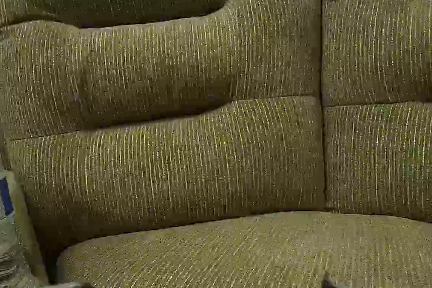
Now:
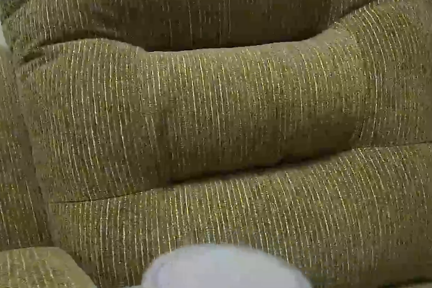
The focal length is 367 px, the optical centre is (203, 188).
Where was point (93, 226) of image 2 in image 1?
[33, 156]
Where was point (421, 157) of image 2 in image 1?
[285, 107]
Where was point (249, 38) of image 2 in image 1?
[158, 15]
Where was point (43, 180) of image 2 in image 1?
[4, 124]
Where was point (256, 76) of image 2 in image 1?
[153, 45]
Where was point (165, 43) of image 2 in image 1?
[94, 22]
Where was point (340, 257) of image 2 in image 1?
[212, 183]
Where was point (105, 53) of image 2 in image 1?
[42, 31]
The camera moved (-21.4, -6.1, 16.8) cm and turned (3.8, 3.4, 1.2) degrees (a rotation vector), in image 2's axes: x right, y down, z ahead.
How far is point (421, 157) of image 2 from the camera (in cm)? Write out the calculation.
Same point in image 1: (285, 107)
Lens distortion: too large to triangulate
Depth ≈ 52.0 cm
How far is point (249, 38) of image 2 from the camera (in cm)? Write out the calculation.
Same point in image 1: (158, 15)
Lens distortion: small
Corrected for the turn = (158, 15) rotated by (-3.8, -3.4, -1.2) degrees = (134, 44)
Parallax in x = 134 − 249 = -115 px
Pixels from centre = 134 − 203 = -69 px
Depth = (focal length × move right − pixels from centre × move ahead) / parallax = (367 × (-21.4) − (-69) × 16.8) / (-115) = (-7853.8 − (-1159.2)) / (-115) = -6694.6 / (-115) = 58.2 cm
